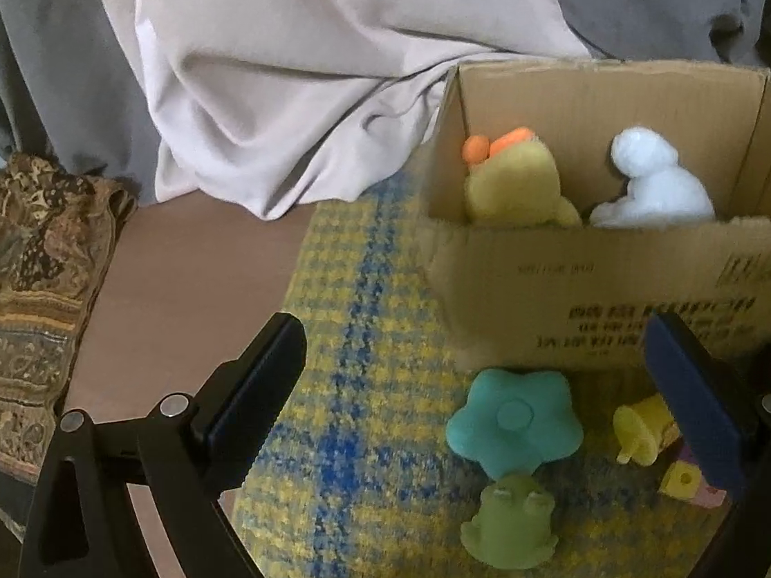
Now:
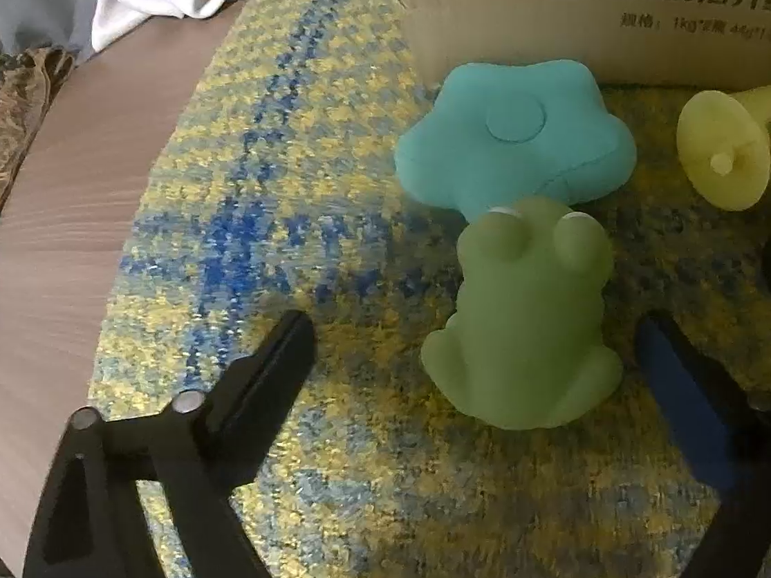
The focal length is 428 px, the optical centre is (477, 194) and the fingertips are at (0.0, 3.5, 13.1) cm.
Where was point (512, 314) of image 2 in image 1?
[504, 529]
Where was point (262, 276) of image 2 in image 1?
[363, 481]
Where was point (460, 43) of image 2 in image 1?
[484, 361]
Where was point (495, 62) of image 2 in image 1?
[505, 369]
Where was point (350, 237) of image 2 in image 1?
[417, 465]
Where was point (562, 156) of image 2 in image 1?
[539, 444]
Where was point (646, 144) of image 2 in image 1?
[595, 415]
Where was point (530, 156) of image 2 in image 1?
[521, 440]
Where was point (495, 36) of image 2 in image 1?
[507, 358]
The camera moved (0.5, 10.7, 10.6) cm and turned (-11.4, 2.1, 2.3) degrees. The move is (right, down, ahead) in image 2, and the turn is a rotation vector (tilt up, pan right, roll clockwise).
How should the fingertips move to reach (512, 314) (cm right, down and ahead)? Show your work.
Same point in image 1: (504, 529)
Lens distortion: too large to triangulate
Depth by eye ≈ 9.4 cm
Right of the camera = (x - centre x) · depth / focal length = (512 - 477) · 9.4 / 428 = 0.8 cm
Down from the camera = (y - centre y) · depth / focal length = (314 - 194) · 9.4 / 428 = 2.6 cm
Offset = (right, down, depth) - fingertips = (0.8, 2.6, 9.4) - (0.0, 3.5, 13.1) = (0.8, -0.9, -3.7) cm
Between the fingers? maybe
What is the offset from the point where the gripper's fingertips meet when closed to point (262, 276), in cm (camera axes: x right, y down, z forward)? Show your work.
Same point in image 1: (363, 481)
Lens distortion: too large to triangulate
Depth by eye ≈ 14.2 cm
Right of the camera ≈ -8.0 cm
Down from the camera ≈ 3.0 cm
Offset = (right, down, depth) - fingertips = (-8.0, 3.0, 14.2) - (0.0, 3.5, 13.1) = (-8.0, -0.5, 1.1) cm
Between the fingers? no
